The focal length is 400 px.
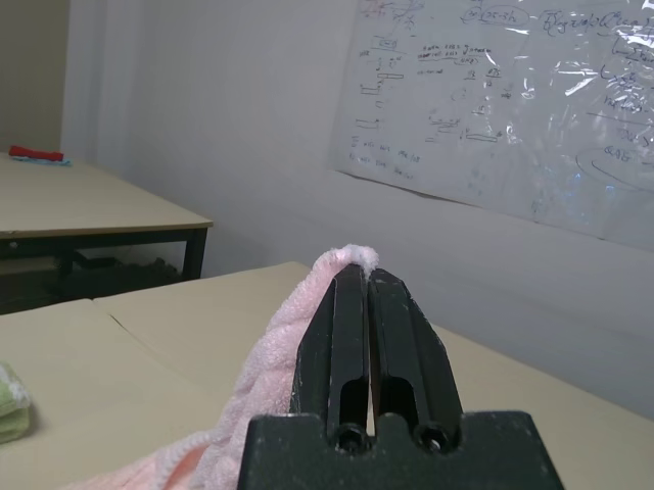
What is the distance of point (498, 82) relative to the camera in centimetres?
118.5

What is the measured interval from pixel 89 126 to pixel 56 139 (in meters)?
0.19

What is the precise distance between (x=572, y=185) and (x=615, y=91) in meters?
0.25

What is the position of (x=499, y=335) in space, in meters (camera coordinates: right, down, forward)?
(0.567, 0.285, 1.275)

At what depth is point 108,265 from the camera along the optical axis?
2171 mm

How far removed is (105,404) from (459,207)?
3.665 ft

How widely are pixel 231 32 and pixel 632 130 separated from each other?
1570 mm

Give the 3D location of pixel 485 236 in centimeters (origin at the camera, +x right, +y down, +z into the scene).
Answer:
(51.8, -3.0, 126.1)

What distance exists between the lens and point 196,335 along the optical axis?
72.2cm

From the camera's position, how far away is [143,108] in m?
2.22

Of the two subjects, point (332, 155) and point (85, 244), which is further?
point (332, 155)

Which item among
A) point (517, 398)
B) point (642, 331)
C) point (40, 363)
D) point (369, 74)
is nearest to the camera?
point (40, 363)

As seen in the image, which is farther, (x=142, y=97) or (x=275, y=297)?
(x=142, y=97)

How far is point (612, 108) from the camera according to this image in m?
1.04

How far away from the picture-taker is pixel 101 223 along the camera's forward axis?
1190 mm

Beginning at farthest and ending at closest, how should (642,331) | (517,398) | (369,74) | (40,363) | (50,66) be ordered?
(50,66), (369,74), (642,331), (517,398), (40,363)

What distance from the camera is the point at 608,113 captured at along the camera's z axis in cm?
104.3

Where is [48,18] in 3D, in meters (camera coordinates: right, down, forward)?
(-1.384, -1.156, 2.028)

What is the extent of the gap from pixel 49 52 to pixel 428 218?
2120 millimetres

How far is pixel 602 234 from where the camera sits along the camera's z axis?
3.553ft

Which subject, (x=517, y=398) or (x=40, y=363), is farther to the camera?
(x=517, y=398)

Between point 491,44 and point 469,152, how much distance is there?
31.8cm

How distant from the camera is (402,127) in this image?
4.516ft
